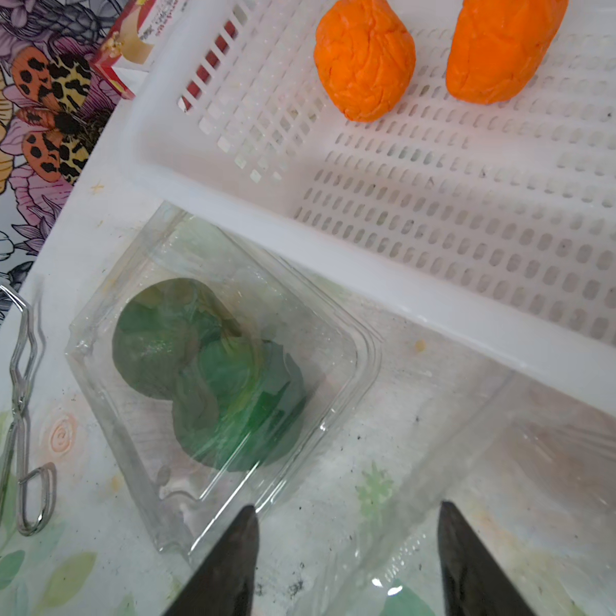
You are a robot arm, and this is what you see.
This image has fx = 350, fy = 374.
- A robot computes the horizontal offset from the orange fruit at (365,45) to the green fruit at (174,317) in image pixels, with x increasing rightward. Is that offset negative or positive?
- negative
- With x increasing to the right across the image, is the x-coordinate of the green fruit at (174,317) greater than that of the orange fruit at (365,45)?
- no
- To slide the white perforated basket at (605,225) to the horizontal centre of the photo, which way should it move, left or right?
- left
